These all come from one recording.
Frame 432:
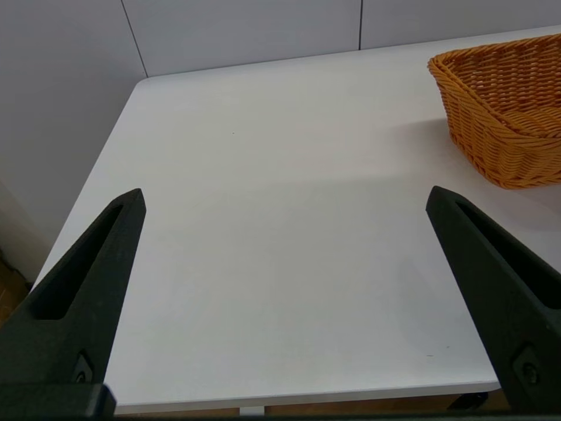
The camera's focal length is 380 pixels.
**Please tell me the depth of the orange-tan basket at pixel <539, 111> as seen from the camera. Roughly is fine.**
20 inches, roughly.

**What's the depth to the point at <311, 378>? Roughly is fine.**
Estimated at 11 inches.

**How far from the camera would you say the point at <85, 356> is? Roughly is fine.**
About 3 inches from the camera.

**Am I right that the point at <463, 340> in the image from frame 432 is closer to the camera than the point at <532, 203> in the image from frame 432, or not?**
Yep

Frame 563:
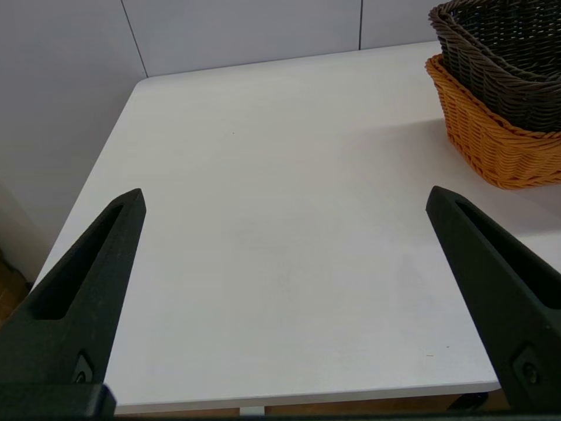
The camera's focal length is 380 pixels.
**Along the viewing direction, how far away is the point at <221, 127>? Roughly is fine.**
Roughly 21 inches.

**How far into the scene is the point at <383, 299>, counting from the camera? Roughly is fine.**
Maybe 13 inches.

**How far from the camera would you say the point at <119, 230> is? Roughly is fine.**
It's roughly 4 inches from the lens.

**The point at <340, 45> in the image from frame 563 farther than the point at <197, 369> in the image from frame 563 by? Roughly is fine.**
Around 15 inches deeper.

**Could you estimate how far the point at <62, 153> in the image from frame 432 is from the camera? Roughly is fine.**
Close to 31 inches.

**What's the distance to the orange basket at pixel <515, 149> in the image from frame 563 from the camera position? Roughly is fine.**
The depth is 13 inches.

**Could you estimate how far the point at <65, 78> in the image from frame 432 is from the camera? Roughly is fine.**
I'd estimate 27 inches.

